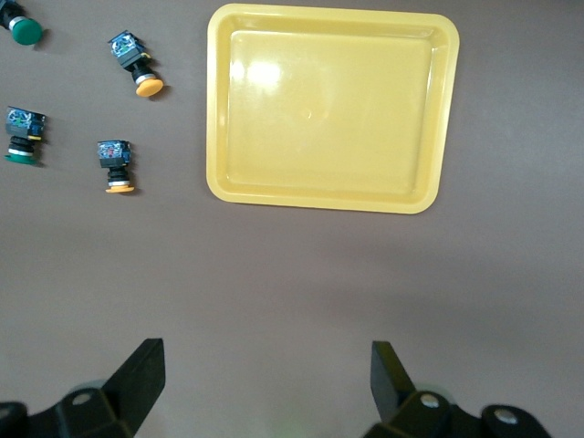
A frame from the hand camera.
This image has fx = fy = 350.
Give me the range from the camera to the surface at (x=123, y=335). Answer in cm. Approximately 59.7 cm
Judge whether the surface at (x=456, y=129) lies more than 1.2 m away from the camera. No
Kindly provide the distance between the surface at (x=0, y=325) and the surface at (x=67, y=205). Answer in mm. Approximately 253 mm
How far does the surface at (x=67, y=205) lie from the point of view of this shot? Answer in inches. Approximately 21.8 in
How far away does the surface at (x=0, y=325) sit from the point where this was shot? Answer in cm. Approximately 59.9 cm
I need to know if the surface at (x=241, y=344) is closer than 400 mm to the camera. No
